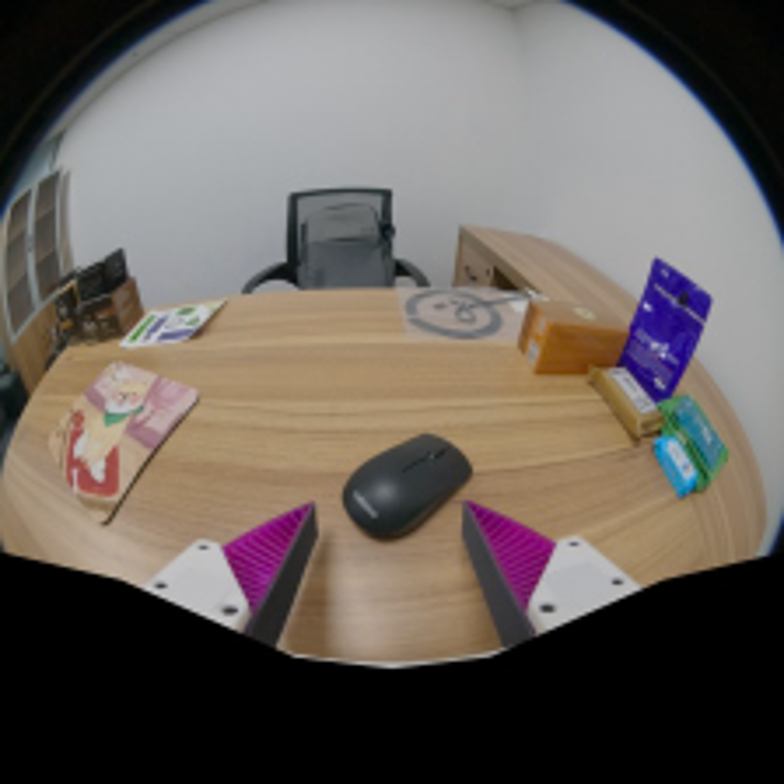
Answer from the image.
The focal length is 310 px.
Would turning the camera left reduce the error in centring the booklet @ [145, 404]?

Yes.

Which side of the booklet @ [145, 404] would I tap, right or left as seen in the image, to move it farther from the dark grey mouse @ [397, 488]?

Right.

